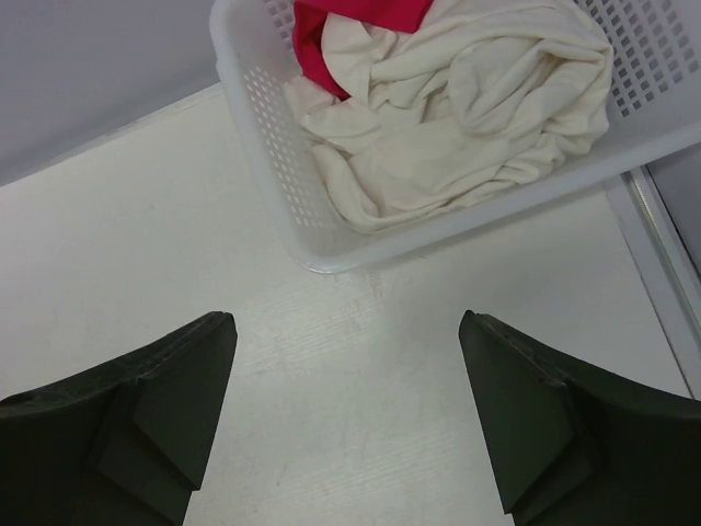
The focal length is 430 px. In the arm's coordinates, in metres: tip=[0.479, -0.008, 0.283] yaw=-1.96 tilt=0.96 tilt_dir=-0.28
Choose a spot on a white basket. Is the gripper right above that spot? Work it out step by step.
White basket: at (653, 33)
Spot straight below the gripper: (386, 305)
Gap right in the image ≈ 0.214 m
Gap up in the image ≈ 0.216 m
Image right, in the arm's axes = (cos(yaw), sin(yaw)) = (cos(-1.96), sin(-1.96)) = (-0.379, -0.925)
Image up, in the arm's axes = (-sin(yaw), cos(yaw)) = (0.925, -0.379)
Move = gap right * image right + gap up * image up = 0.214 * (-0.379, -0.925) + 0.216 * (0.925, -0.379) = (0.119, -0.280) m
Target = tip + move = (0.479, -0.008) + (0.119, -0.280) = (0.598, -0.288) m
Length of the move = sqrt(0.119^2 + (-0.280)^2) = 0.304 m
Lined up (within 0.02 m)? 0.304 >= 0.02, so no
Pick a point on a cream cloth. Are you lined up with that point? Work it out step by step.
Cream cloth: at (466, 109)
Spot straight below the gripper: (386, 305)
Gap right in the image ≈ 0.066 m
Gap up in the image ≈ 0.152 m
Image right, in the arm's axes = (cos(yaw), sin(yaw)) = (cos(-1.96), sin(-1.96)) = (-0.379, -0.925)
Image up, in the arm's axes = (-sin(yaw), cos(yaw)) = (0.925, -0.379)
Move = gap right * image right + gap up * image up = 0.066 * (-0.379, -0.925) + 0.152 * (0.925, -0.379) = (0.116, -0.119) m
Target = tip + move = (0.479, -0.008) + (0.116, -0.119) = (0.595, -0.127) m
Length of the move = sqrt(0.116^2 + (-0.119)^2) = 0.166 m
Lined up (within 0.02 m)? 0.166 >= 0.02, so no
